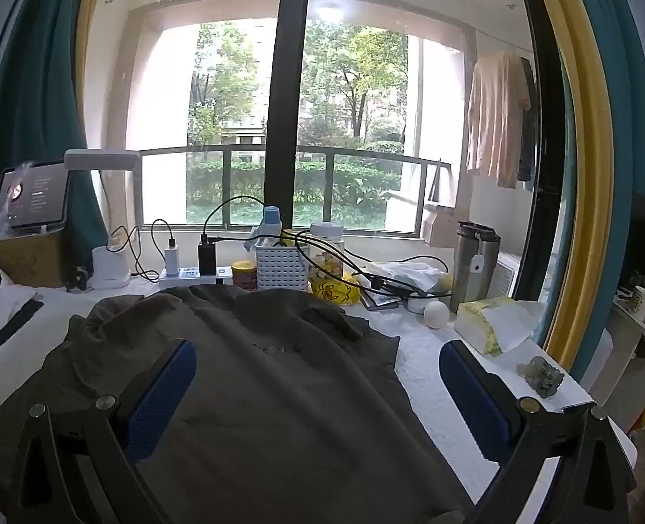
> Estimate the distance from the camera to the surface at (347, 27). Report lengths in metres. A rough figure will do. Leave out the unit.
1.7
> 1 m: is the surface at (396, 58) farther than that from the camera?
Yes
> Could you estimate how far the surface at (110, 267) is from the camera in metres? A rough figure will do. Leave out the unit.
0.5
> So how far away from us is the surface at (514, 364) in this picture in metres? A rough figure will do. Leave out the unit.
0.3
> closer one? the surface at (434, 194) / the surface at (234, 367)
surface at (234, 367)
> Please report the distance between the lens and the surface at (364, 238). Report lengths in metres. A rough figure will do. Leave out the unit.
2.1
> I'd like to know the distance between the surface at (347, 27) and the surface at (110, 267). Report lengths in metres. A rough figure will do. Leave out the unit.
2.3
